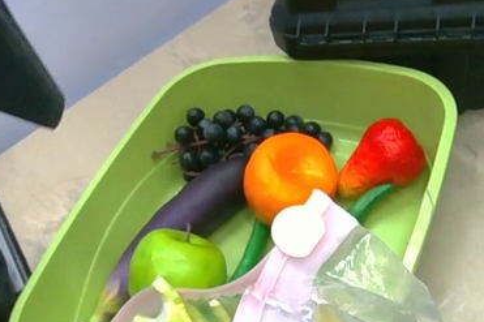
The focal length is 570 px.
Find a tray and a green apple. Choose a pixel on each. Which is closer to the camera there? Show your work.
Tray: pixel (342, 94), depth ~ 51.2 cm
Green apple: pixel (176, 254), depth ~ 43.6 cm
Compare the depths: 43.6 < 51.2
Answer: green apple
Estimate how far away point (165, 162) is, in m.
0.57
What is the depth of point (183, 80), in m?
0.56
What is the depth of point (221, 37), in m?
0.72
